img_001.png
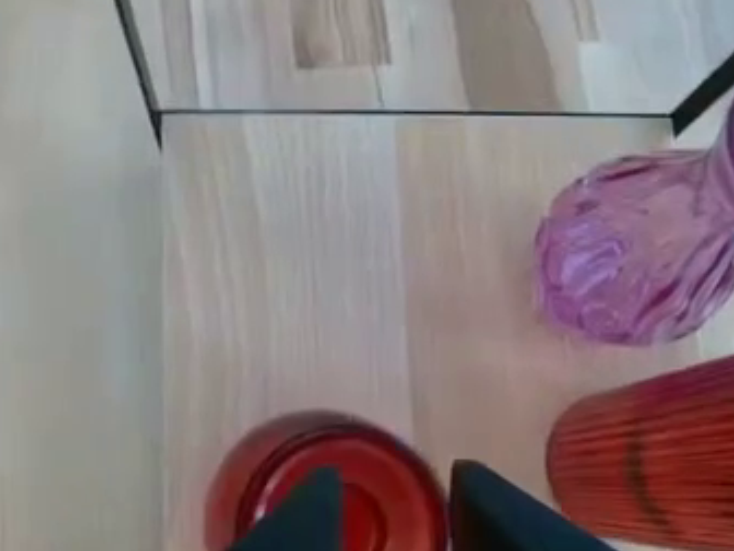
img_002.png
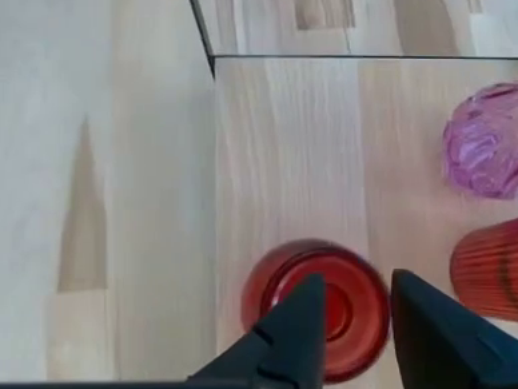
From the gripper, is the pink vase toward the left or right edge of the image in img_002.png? right
